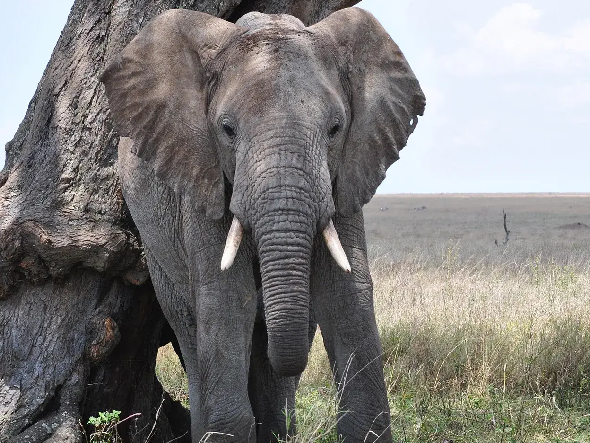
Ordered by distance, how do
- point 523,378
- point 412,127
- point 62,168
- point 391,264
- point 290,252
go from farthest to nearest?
1. point 391,264
2. point 523,378
3. point 62,168
4. point 412,127
5. point 290,252

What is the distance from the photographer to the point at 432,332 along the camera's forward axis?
56.5 feet

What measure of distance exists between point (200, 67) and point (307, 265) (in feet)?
6.05

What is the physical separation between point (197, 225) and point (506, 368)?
643 centimetres

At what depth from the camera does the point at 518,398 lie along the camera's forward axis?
1520 centimetres

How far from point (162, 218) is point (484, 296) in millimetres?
10787

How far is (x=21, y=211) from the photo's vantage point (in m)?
12.4

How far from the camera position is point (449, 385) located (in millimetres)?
15902

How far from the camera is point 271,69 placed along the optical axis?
9246mm

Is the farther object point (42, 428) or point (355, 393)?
point (42, 428)

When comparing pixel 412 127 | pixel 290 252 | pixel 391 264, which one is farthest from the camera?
pixel 391 264

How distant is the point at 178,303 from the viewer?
11613 millimetres

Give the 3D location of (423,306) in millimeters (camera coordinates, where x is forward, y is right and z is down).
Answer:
(20143, 1440, 957)

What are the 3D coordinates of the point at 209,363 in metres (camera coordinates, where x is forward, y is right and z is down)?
(9.84, -0.47, 0.78)

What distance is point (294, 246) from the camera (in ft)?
28.6

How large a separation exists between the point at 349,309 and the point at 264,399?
2.97 metres

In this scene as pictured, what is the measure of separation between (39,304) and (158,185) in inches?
71.2

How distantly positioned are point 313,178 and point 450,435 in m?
4.96

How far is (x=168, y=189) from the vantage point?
36.1 feet

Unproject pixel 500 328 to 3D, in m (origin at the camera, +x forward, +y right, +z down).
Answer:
(17.80, 2.04, 1.06)

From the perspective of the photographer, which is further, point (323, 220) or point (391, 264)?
point (391, 264)

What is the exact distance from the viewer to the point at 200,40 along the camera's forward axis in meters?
10.2

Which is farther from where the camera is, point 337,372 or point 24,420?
point 24,420
